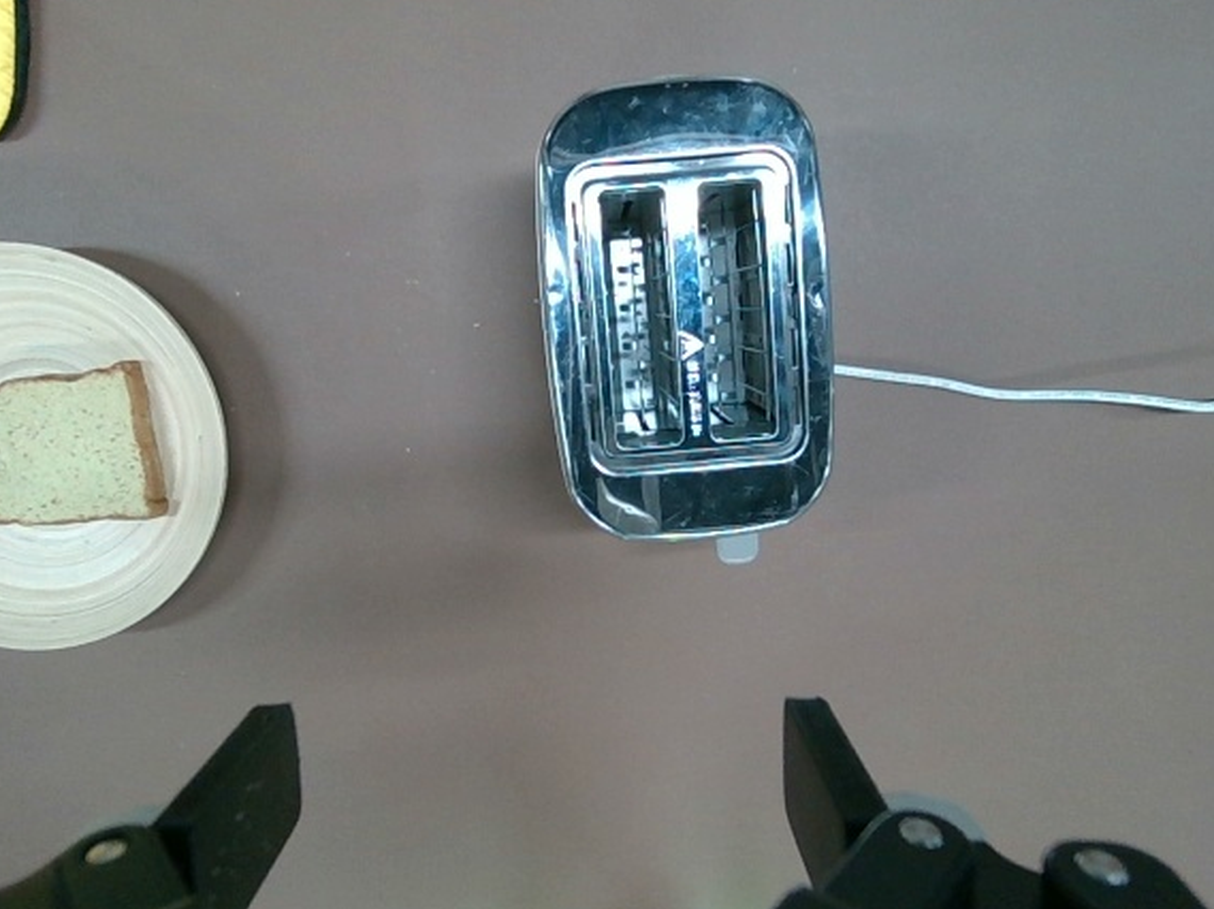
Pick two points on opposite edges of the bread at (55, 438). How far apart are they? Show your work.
Real span ~ 10.9 cm
Edge pixels: (46, 376), (69, 522)
Span in pixels = sqrt((69 - 46)**2 + (522 - 376)**2) = 148 px
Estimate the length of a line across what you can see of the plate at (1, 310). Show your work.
Real span ~ 29.5 cm
Edge pixels: (68, 252), (68, 645)
Span in pixels = 645 - 252 = 393 px
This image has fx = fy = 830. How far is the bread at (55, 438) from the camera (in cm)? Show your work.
Distance = focal length * real span / span in pixels = 830 * 10.9 / 148 = 61.1 cm
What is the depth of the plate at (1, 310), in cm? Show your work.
Distance = focal length * real span / span in pixels = 830 * 29.5 / 393 = 62.3 cm
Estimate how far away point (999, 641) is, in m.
0.658
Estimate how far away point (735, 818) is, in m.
0.677
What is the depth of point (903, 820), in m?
0.109
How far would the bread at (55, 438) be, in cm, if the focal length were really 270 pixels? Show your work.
Distance = focal length * real span / span in pixels = 270 * 10.9 / 148 = 19.9 cm
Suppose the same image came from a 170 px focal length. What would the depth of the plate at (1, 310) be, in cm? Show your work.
Distance = focal length * real span / span in pixels = 170 * 29.5 / 393 = 12.8 cm
